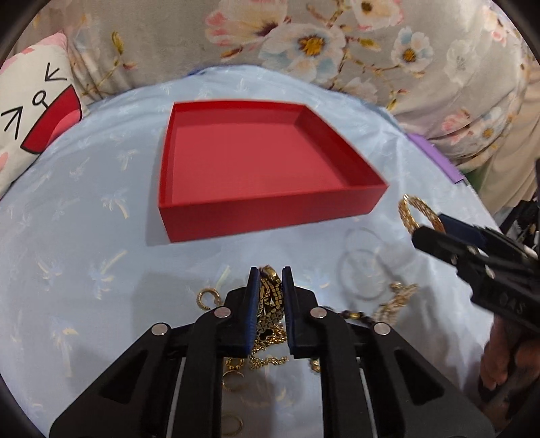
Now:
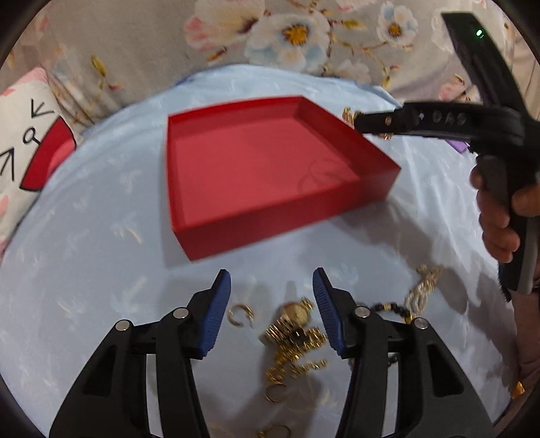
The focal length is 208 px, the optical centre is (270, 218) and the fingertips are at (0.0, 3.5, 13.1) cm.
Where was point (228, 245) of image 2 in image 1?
[209, 232]
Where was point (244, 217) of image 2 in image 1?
[228, 207]
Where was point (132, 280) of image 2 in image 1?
[112, 252]
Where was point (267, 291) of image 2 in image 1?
[237, 281]
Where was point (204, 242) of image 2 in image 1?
[187, 225]
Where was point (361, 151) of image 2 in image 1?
[353, 164]
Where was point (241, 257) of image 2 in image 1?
[219, 245]
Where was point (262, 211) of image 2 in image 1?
[247, 202]
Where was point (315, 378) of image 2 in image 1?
[272, 373]
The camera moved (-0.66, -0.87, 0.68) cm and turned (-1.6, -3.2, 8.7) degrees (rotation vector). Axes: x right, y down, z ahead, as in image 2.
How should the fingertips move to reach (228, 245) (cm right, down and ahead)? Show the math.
In image 1: (209, 232)
Lens distortion: small
With the camera's turn undone = (209, 232) rotated by (1.6, 3.2, -8.7) degrees = (224, 234)
Parallax in y = 234 - 245 = -11 px
Pixels from centre = 234 - 218 = 16 px
Depth = (focal length * move down - pixels from centre * move ahead) / parallax = (208 * (-0.87) - 16 * 0.68) / (-11) = (-180.96 - 10.88) / (-11) = -191.84 / (-11) = 17.4 cm
Right of the camera = (x - centre x) * depth / focal length = (228 - 270) * 17.4 / 208 = -3.5 cm
Down from the camera = (y - centre y) * depth / focal length = (245 - 218) * 17.4 / 208 = 2.3 cm
Offset = (right, down, depth) - fingertips = (-3.5, 2.3, 17.4) - (0.0, 3.5, 13.1) = (-3.5, -1.2, 4.3) cm
Between the fingers? no
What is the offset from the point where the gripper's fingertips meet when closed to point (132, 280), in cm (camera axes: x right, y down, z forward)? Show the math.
In image 1: (112, 252)
Lens distortion: significant, but it mostly cancels in the depth
With the camera's turn undone = (112, 252) rotated by (1.6, 3.2, -8.7) degrees = (136, 266)
Parallax in y = 266 - 280 = -14 px
Pixels from centre = 266 - 218 = 48 px
Depth = (focal length * move down - pixels from centre * move ahead) / parallax = (208 * (-0.87) - 48 * 0.68) / (-14) = (-180.96 - 32.64) / (-14) = -213.6 / (-14) = 15.3 cm
Right of the camera ≈ -12.6 cm
Down from the camera ≈ 5.7 cm
Offset = (right, down, depth) - fingertips = (-12.6, 5.7, 15.3) - (0.0, 3.5, 13.1) = (-12.6, 2.2, 2.2) cm
Between the fingers? no
